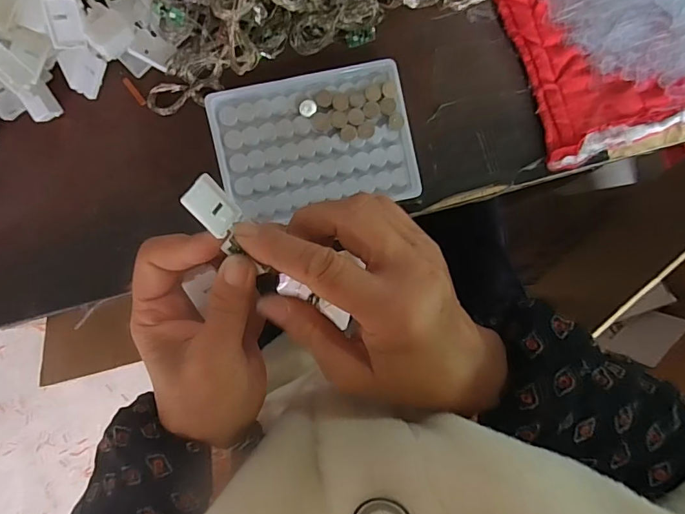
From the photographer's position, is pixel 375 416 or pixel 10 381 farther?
pixel 10 381

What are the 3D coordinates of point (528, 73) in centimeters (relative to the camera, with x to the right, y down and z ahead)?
(13.0, -13.1, 33.3)

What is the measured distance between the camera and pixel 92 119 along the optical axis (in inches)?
11.38

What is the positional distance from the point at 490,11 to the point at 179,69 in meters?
0.222

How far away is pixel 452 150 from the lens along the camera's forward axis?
0.331 m

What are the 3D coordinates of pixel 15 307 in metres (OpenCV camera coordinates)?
(-0.225, 0.034, 0.285)

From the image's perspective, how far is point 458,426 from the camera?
0.741ft

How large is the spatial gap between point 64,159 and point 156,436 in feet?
0.637

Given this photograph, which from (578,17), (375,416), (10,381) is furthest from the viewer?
(10,381)

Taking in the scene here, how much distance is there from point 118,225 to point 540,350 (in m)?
0.271

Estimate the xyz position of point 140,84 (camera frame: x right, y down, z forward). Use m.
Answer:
(-0.138, -0.117, 0.290)

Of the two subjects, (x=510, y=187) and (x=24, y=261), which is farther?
(x=510, y=187)

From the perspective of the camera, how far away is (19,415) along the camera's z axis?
0.950 meters

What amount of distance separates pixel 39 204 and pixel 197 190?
0.161m

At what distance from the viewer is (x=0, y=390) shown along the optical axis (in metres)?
0.943

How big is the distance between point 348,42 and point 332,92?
0.138 ft

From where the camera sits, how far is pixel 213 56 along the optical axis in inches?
11.54

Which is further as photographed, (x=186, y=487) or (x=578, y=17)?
(x=578, y=17)

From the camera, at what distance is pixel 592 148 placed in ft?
1.117

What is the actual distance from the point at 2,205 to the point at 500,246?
17.17 inches

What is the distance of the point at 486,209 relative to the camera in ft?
1.556

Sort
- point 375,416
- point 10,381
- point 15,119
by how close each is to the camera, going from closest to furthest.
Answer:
point 375,416, point 15,119, point 10,381

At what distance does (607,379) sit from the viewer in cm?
26.3
